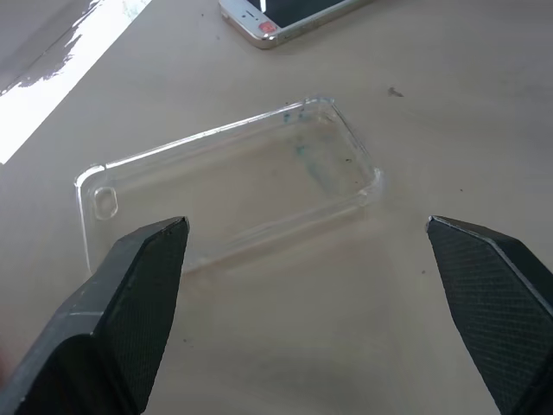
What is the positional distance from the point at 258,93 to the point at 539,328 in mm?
154

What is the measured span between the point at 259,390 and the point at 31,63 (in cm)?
22.0

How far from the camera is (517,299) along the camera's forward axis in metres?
0.063

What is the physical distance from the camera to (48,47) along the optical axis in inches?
8.13

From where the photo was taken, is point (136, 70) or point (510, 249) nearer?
point (510, 249)

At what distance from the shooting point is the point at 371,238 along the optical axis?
0.130m

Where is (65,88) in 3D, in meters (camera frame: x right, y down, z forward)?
(-0.116, -0.066, 0.186)

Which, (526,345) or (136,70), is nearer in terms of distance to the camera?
(526,345)

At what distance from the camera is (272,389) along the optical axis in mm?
101

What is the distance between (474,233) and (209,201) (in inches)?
3.87

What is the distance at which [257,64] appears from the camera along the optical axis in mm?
191

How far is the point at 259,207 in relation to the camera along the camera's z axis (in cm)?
14.1

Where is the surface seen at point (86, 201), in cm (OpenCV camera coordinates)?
(-8.0, -0.3, 14.3)

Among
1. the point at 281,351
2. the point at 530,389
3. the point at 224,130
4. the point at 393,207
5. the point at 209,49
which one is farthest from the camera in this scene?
the point at 209,49

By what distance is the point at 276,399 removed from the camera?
3.93 inches

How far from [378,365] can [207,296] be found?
2.33 inches

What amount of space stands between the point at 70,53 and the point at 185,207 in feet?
0.465

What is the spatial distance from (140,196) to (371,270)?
9.8 centimetres

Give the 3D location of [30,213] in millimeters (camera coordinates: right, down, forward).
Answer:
(-101, 2, 139)

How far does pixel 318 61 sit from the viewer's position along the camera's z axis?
0.622ft

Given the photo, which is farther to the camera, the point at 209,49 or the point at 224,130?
the point at 209,49

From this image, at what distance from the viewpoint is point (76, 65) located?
19.7cm

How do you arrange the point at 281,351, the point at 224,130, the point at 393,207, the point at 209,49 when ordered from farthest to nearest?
1. the point at 209,49
2. the point at 224,130
3. the point at 393,207
4. the point at 281,351
